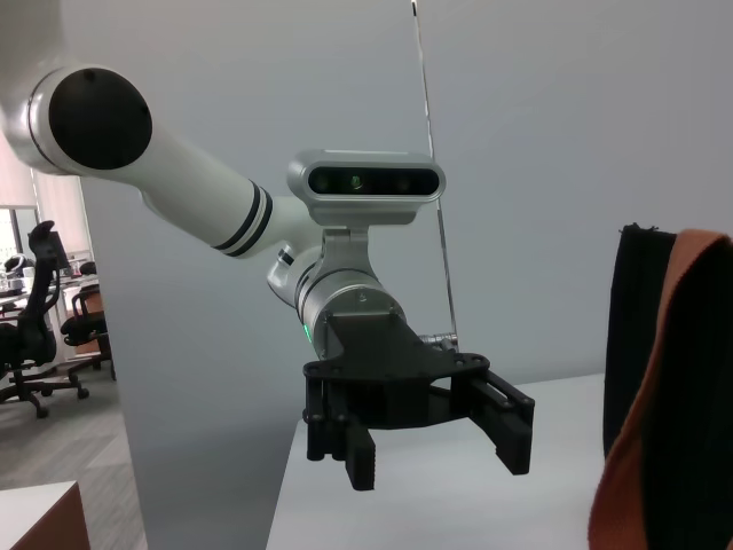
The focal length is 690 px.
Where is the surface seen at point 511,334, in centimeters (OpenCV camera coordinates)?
(15.9, 6.6, 80.2)

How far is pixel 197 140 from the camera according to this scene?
76.0cm

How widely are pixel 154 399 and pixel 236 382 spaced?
0.317ft

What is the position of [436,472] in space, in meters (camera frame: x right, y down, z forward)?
(0.054, 0.168, 0.595)

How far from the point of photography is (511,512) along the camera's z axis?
508 mm

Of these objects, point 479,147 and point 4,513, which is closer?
point 479,147

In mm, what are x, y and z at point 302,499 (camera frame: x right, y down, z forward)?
(-59, 183, 575)

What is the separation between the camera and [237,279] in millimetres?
793

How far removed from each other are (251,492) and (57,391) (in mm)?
3445

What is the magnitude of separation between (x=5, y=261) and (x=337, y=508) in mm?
5069

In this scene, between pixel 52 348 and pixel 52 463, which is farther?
pixel 52 348

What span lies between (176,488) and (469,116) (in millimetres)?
547

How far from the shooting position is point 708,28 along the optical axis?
76.6 cm

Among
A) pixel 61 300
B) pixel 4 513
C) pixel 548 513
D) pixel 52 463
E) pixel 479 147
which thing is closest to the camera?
pixel 548 513

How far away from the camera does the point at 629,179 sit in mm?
784

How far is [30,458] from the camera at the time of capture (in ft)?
8.995

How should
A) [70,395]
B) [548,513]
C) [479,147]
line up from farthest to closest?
1. [70,395]
2. [479,147]
3. [548,513]

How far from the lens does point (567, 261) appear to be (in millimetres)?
793

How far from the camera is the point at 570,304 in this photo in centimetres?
80.1

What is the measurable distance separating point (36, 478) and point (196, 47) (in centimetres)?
225.4

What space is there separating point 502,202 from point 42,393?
359.3cm

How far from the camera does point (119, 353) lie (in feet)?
2.624

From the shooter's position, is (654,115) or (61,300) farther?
(61,300)
